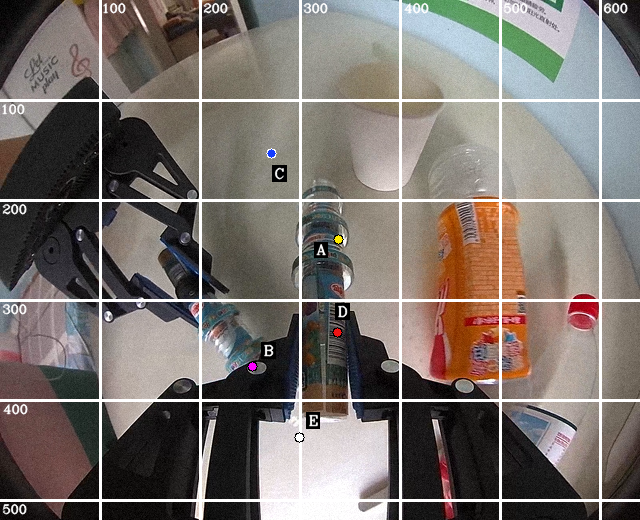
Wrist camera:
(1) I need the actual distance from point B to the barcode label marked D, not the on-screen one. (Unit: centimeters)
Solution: 3.9
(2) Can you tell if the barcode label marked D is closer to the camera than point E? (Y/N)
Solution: Y.
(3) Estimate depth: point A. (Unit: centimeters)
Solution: 13.6
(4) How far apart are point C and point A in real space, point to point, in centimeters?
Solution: 14.4
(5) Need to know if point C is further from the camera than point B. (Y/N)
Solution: Y.
